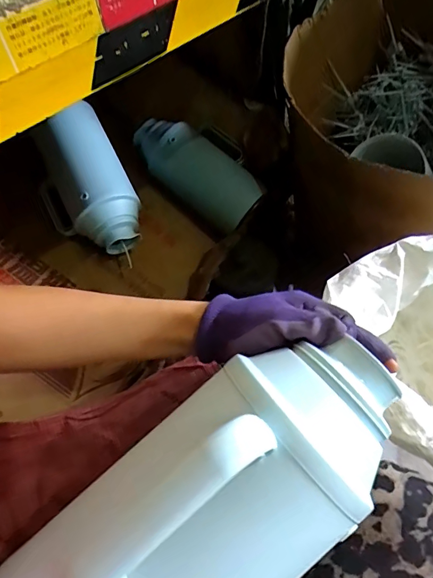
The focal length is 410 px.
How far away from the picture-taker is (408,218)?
0.724 m

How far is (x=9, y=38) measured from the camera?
371 millimetres

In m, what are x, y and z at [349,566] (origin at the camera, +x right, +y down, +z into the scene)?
(0.105, 0.219, 0.327)

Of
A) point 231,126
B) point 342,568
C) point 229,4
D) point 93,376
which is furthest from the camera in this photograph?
point 231,126

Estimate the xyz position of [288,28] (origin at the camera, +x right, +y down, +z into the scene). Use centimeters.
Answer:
(16.4, -59.8, 94.7)

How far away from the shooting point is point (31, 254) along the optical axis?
2.994 feet

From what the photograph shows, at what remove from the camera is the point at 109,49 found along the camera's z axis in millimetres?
444

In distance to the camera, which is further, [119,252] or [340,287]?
[119,252]

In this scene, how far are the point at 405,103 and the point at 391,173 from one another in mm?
447

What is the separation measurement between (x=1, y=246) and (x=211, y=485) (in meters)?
0.828

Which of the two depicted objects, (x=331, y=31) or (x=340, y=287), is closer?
(x=340, y=287)

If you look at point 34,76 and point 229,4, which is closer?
point 34,76

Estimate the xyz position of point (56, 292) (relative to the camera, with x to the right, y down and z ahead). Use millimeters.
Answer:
(-142, 3, 365)

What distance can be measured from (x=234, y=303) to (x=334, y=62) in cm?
96.5

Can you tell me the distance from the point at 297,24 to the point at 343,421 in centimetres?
98.5

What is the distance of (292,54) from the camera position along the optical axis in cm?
97.9

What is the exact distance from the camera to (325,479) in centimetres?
28.2

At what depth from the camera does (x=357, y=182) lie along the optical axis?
27.20 inches

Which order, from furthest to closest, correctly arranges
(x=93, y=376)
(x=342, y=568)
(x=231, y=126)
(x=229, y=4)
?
1. (x=231, y=126)
2. (x=93, y=376)
3. (x=229, y=4)
4. (x=342, y=568)

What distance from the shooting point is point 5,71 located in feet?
1.227

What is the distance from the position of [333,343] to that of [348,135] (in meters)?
0.884

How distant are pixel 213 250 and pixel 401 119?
0.559 metres

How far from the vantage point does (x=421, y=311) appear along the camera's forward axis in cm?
66.4
